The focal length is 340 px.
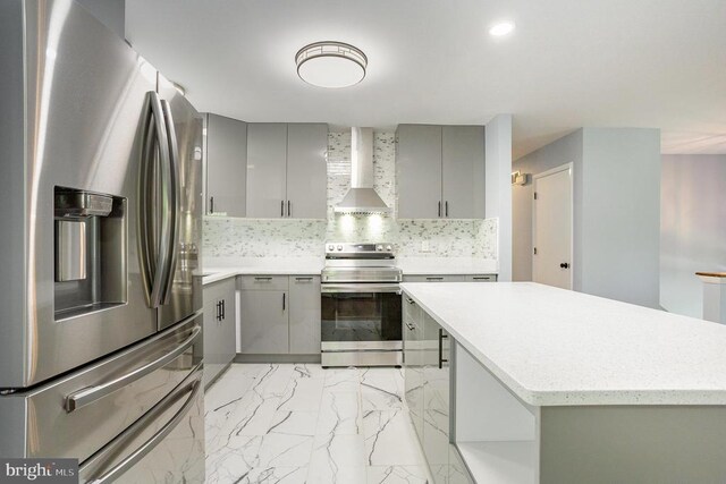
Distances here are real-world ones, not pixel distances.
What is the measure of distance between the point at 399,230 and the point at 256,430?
2.51 metres

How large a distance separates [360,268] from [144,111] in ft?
8.46

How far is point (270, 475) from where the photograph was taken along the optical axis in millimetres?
1740

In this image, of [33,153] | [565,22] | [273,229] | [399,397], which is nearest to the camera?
[33,153]

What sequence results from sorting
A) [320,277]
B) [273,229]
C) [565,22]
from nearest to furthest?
[565,22]
[320,277]
[273,229]

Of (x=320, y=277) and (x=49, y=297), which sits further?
(x=320, y=277)

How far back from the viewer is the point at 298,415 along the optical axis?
2342 mm

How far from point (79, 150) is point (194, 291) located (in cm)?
74

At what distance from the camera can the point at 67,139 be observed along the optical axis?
0.77m

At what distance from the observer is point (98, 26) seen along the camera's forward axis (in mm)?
860

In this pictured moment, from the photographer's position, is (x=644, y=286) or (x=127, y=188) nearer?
(x=127, y=188)

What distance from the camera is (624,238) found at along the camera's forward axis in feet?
12.6

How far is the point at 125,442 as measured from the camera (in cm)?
95

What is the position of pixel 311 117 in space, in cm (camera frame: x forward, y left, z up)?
(344, 53, 128)

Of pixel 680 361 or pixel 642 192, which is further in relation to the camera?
pixel 642 192

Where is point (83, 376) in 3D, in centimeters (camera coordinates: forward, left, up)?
(82, 68, -33)

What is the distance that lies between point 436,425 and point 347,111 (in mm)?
2815

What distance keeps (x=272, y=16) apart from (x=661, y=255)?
5838mm

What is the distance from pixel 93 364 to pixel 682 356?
148 centimetres

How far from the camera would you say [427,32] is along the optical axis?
2.04 meters

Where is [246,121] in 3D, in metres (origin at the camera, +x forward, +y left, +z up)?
(3.57, 1.24, 1.28)

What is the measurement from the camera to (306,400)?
256cm

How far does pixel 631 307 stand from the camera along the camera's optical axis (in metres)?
1.43
